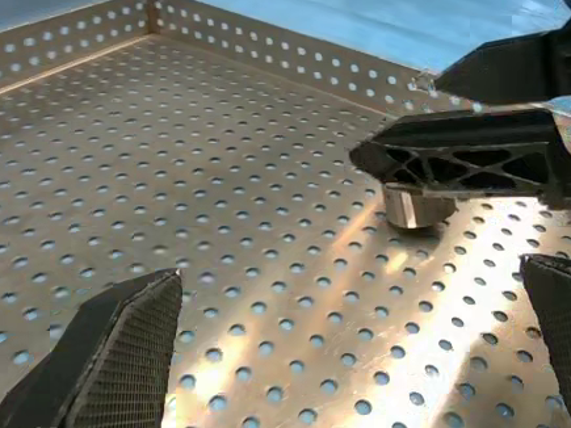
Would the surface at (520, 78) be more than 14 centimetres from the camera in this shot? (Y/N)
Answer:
Y.
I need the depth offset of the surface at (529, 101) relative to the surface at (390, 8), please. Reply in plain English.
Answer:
-32.2 centimetres.
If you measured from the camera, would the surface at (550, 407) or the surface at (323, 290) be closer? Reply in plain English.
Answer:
The surface at (550, 407), it seems.
